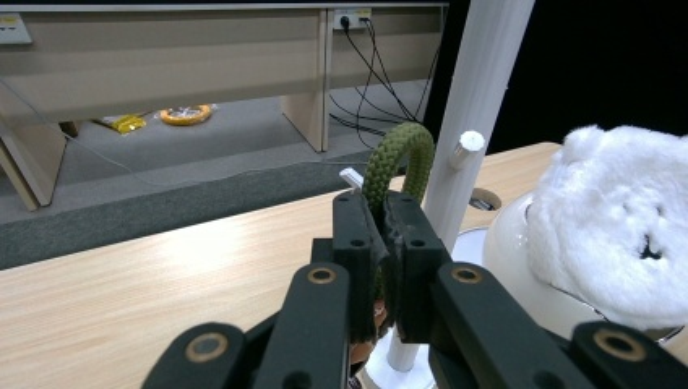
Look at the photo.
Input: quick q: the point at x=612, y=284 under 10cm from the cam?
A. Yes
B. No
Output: B.
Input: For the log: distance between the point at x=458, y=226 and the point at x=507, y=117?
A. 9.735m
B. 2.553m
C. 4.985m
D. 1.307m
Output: D.
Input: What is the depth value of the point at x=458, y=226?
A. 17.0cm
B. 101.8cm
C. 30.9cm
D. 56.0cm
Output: A.
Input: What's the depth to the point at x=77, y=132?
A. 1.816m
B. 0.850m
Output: A.
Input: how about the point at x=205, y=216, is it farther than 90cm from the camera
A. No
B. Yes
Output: B.
